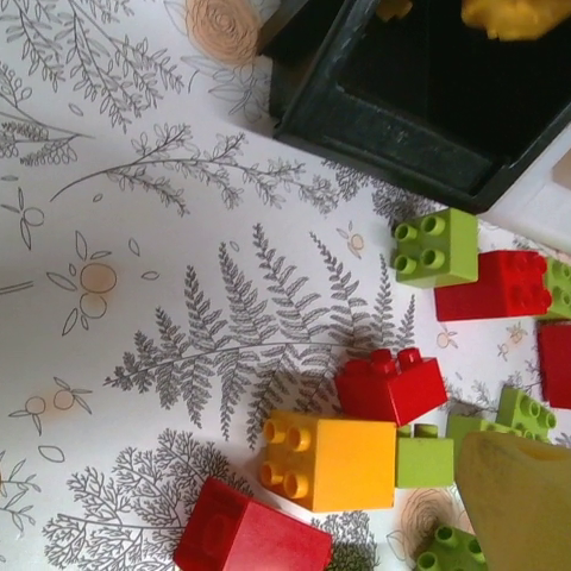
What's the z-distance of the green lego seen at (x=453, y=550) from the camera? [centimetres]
20.8 cm.
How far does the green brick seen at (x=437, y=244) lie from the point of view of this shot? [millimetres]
Somewhere near 213 mm.
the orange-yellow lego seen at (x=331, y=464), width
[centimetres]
About 3.2 cm.
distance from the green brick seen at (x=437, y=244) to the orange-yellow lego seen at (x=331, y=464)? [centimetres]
My estimate is 11.4 cm.
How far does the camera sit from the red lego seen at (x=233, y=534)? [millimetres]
About 146 mm.
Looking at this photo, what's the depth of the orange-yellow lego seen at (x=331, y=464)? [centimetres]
Estimated at 16.3 cm.
